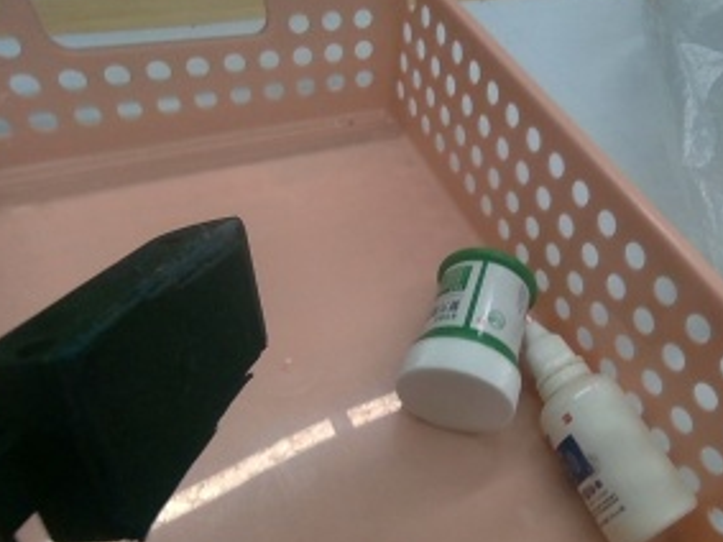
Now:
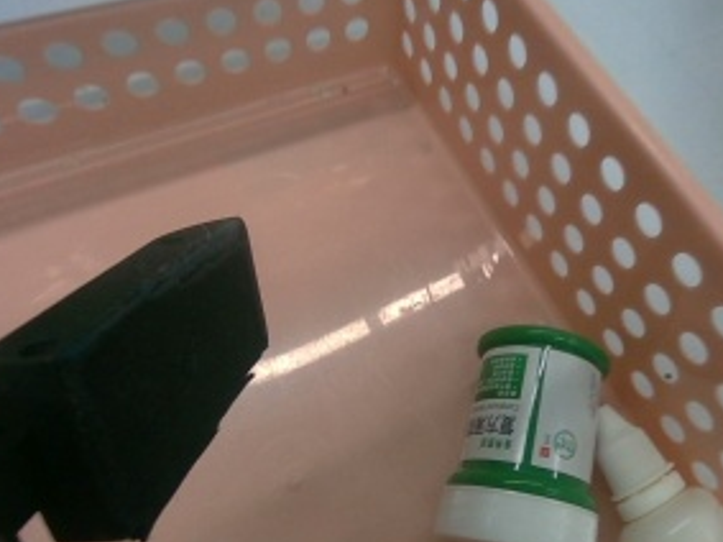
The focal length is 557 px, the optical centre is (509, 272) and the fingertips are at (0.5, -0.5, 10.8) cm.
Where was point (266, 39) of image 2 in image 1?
[294, 80]
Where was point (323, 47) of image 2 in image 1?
[336, 89]
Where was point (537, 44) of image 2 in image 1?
[488, 65]
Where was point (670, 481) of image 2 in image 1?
[579, 366]
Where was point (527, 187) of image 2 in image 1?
[481, 173]
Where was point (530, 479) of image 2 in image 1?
[468, 334]
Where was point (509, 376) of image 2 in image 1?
[459, 279]
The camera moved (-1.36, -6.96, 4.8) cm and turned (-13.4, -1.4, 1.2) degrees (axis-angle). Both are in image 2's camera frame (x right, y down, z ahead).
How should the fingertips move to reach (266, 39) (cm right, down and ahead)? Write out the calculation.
In image 1: (294, 80)
Lens distortion: small
Without the rotation = (294, 80) rotated by (13.4, 1.4, -1.2) degrees = (279, -74)
Parallax in y = -74 - 39 = -113 px
Pixels from centre = -74 - 272 = -346 px
Depth = (focal length * move down - pixels from centre * move ahead) / parallax = (557 * (-6.96) - (-346) * 4.8) / (-113) = (-3876.72 - (-1660.8)) / (-113) = -2215.92 / (-113) = 19.6 cm
Right of the camera = (x - centre x) * depth / focal length = (266 - 509) * 19.6 / 557 = -8.6 cm
Down from the camera = (y - centre y) * depth / focal length = (39 - 272) * 19.6 / 557 = -8.2 cm
From the fingertips = (right, down, depth) - fingertips = (-8.6, -8.2, 19.6) - (0.5, -0.5, 10.8) = (-9.1, -7.7, 8.8) cm
If I closed now, would that point be between the fingertips? no
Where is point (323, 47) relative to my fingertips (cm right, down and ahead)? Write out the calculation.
In image 1: (336, 89)
Lens distortion: small
Without the rotation = (336, 89) rotated by (13.4, 1.4, -1.2) degrees = (327, -64)
Parallax in y = -64 - 47 = -111 px
Pixels from centre = -64 - 272 = -336 px
Depth = (focal length * move down - pixels from centre * move ahead) / parallax = (557 * (-6.96) - (-336) * 4.8) / (-111) = (-3876.72 - (-1612.8)) / (-111) = -2263.92 / (-111) = 20.4 cm
Right of the camera = (x - centre x) * depth / focal length = (323 - 509) * 20.4 / 557 = -6.8 cm
Down from the camera = (y - centre y) * depth / focal length = (47 - 272) * 20.4 / 557 = -8.2 cm
From the fingertips = (right, down, depth) - fingertips = (-6.8, -8.2, 20.4) - (0.5, -0.5, 10.8) = (-7.3, -7.7, 9.6) cm
If I closed now, would that point be between the fingertips? no
